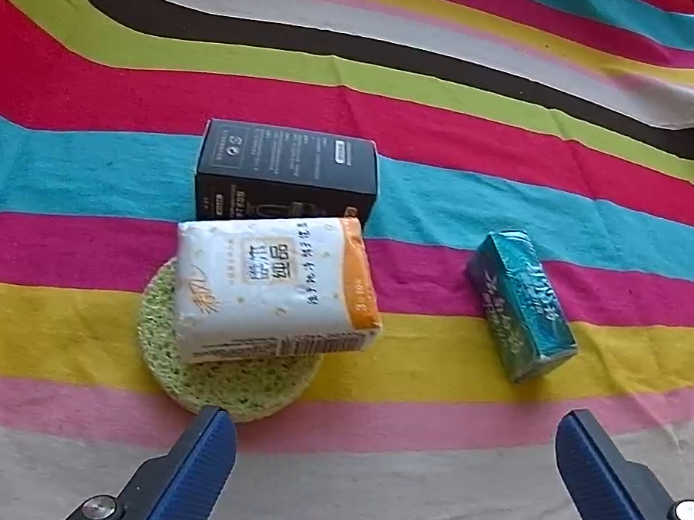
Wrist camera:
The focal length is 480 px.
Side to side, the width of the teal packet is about 3.6 cm.
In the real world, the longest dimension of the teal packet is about 7.3 cm.
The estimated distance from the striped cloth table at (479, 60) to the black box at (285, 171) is 28.1 cm.
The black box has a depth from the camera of 20.0 cm.
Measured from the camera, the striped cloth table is 39.7 cm away.
